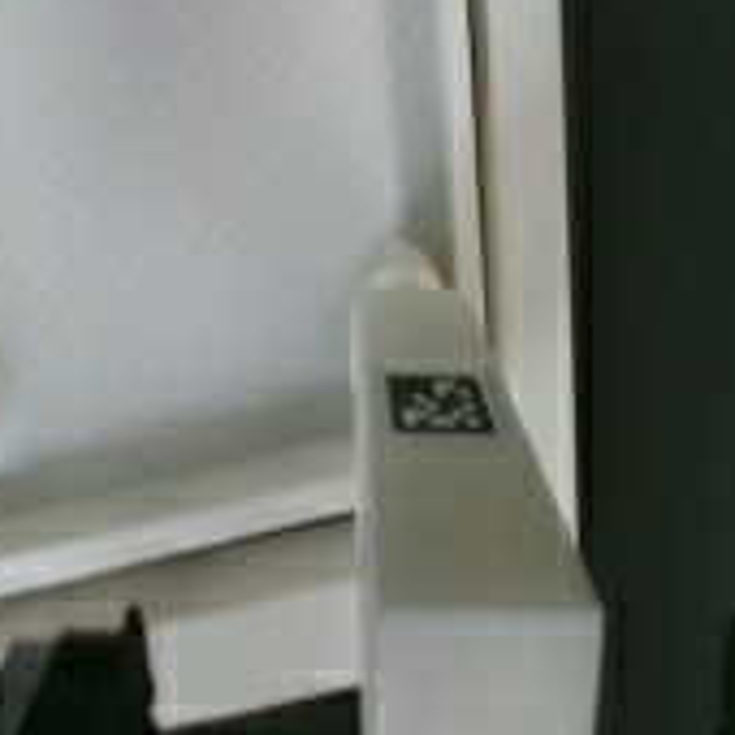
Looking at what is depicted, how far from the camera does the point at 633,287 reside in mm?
243

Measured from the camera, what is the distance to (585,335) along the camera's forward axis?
245 millimetres

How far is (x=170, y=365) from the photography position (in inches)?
9.23

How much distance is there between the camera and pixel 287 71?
222 mm

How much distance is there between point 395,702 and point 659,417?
18.2 cm

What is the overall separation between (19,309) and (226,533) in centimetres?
8.0

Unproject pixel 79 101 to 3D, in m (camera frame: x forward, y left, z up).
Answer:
(0.221, 0.092, 0.048)

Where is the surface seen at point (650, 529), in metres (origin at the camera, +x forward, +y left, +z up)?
(0.255, -0.106, -0.034)

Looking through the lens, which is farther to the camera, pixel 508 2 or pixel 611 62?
pixel 611 62

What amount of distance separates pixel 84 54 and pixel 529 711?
7.26 inches

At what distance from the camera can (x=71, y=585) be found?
0.232m

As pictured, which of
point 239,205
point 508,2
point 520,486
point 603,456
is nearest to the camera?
point 520,486

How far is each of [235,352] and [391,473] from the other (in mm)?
119

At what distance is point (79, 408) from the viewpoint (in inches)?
9.25

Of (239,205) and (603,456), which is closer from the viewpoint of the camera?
(239,205)

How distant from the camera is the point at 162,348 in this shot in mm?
234

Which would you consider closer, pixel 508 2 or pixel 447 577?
pixel 447 577

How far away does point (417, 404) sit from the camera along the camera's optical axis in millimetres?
148

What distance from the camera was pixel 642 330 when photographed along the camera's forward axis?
9.66 inches

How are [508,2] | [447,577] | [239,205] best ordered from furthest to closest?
[239,205] → [508,2] → [447,577]

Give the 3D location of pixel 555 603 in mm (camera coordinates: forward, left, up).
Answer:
(101, -28, -20)

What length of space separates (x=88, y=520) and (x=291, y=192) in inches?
3.52

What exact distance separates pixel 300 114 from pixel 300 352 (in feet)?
0.149
